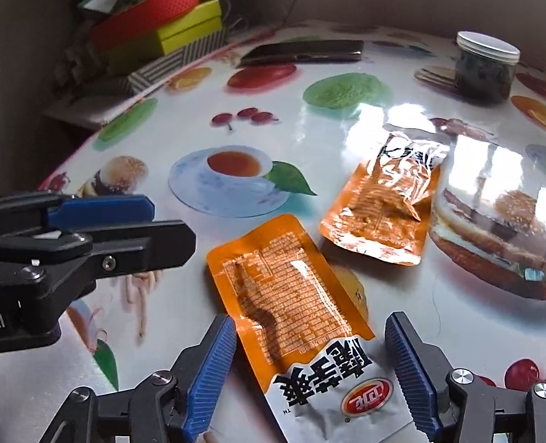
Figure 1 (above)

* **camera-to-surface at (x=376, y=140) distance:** 19.6 centimetres
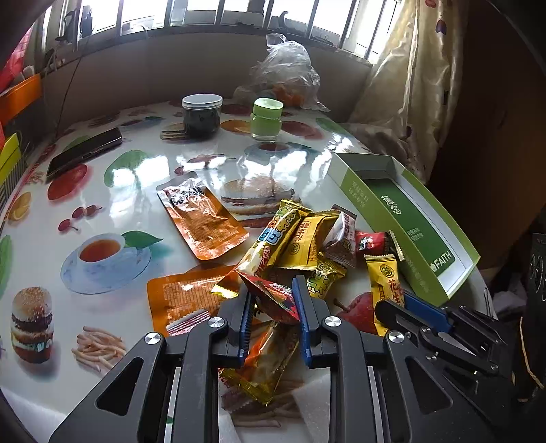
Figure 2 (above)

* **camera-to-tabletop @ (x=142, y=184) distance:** 22.0 centimetres
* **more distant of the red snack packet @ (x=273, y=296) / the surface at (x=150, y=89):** the surface at (x=150, y=89)
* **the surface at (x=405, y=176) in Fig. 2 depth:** 30.8 centimetres
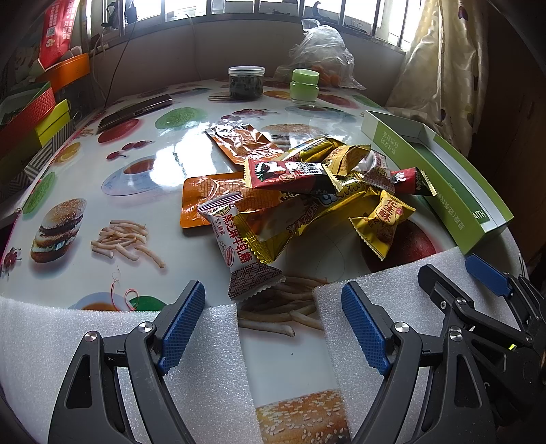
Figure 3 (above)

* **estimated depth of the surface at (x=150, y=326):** 6.8 centimetres
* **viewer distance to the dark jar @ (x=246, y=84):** 32.2 centimetres
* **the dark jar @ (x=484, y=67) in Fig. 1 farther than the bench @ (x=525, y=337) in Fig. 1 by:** 11.6 centimetres
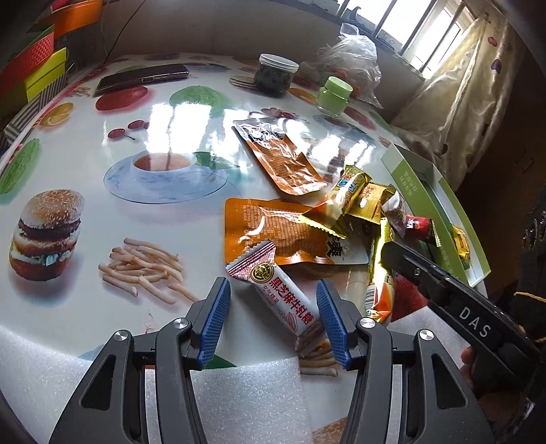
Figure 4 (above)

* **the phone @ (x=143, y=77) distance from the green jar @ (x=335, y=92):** 31.9 centimetres
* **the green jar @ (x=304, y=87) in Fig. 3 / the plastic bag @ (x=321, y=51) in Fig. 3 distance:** 22.1 centimetres
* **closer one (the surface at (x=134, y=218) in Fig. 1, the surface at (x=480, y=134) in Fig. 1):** the surface at (x=134, y=218) in Fig. 1
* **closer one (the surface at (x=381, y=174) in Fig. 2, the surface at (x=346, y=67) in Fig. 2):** the surface at (x=381, y=174) in Fig. 2
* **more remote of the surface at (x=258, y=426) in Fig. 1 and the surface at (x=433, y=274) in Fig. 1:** the surface at (x=433, y=274) in Fig. 1
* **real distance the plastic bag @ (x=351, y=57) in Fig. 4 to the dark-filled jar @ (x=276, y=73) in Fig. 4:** 25.6 centimetres
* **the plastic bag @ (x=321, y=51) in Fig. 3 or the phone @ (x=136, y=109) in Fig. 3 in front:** the phone
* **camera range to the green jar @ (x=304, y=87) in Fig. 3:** 31.2 centimetres
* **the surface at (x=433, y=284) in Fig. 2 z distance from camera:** 15.9 centimetres
